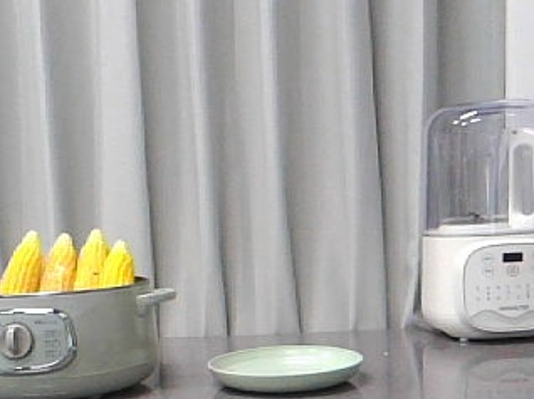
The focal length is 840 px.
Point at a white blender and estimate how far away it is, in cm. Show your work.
Location: (491, 238)
Edge pixels: (491, 103), (491, 337)
Size in the image = 337 - 103 = 234 px
True size ≈ 35.4 cm
Distance from the camera = focal length · true size / size in the image = 840 · 35.4 / 234 = 127.1 cm
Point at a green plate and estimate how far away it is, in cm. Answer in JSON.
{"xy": [319, 374], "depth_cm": 97.0}
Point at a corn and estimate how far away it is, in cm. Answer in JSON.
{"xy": [20, 277], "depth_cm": 108.6}
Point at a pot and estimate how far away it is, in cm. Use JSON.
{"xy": [31, 347], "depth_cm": 93.4}
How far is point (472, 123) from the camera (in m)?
1.286
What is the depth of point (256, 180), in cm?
143.9
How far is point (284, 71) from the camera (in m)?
1.408
